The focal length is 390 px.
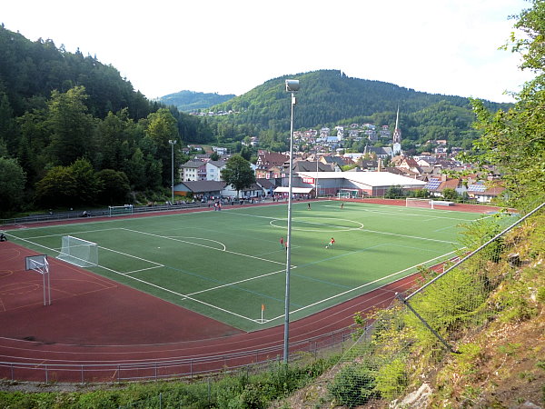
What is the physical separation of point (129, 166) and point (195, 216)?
2281 cm

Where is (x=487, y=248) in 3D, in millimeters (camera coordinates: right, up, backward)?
(5462, -1120, -9930)

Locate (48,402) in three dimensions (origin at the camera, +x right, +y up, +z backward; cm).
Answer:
(-746, -658, -1301)

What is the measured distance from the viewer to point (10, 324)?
20.0 meters

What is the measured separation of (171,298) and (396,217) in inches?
1808

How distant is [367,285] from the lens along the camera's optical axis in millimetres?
27797

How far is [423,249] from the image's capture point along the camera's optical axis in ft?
130

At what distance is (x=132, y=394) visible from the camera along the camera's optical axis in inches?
511

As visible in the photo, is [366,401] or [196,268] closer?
[366,401]

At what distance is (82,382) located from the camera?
14.8 metres

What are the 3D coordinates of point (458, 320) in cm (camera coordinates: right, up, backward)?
(430, -268, -903)

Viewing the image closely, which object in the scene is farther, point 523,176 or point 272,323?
point 272,323

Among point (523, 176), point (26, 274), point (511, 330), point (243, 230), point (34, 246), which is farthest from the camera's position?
point (243, 230)

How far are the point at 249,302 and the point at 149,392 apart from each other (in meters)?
11.2

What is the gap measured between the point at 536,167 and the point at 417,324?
164 inches

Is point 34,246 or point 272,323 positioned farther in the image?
point 34,246

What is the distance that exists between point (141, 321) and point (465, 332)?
56.1 feet

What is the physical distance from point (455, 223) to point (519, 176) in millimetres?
52618

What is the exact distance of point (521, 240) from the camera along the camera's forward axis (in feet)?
32.9

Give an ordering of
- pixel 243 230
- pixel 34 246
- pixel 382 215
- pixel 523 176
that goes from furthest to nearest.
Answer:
pixel 382 215
pixel 243 230
pixel 34 246
pixel 523 176

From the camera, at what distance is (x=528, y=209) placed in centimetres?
1004

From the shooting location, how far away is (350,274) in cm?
3044

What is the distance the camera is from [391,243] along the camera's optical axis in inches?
1670
